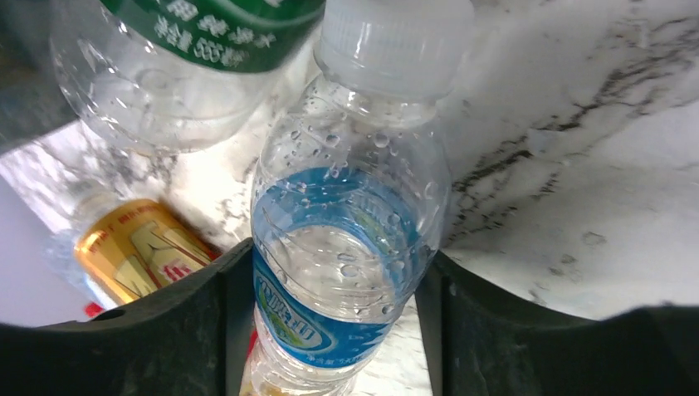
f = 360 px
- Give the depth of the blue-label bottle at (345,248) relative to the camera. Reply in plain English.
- From the viewpoint of this photo, the blue-label bottle at (345,248) is 10.2cm away.
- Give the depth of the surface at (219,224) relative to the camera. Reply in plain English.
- From the viewpoint of this photo, the surface at (219,224) is 24.7cm away.
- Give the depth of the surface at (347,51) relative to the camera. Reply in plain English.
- From the viewpoint of this photo, the surface at (347,51) is 9.5cm away.
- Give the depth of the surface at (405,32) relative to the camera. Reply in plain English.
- From the viewpoint of this photo, the surface at (405,32) is 9.2cm away.
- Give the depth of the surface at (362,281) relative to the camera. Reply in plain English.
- From the viewpoint of this photo, the surface at (362,281) is 10.6cm away.
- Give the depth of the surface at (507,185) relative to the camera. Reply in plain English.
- From the viewpoint of this photo, the surface at (507,185) is 11.9cm away.
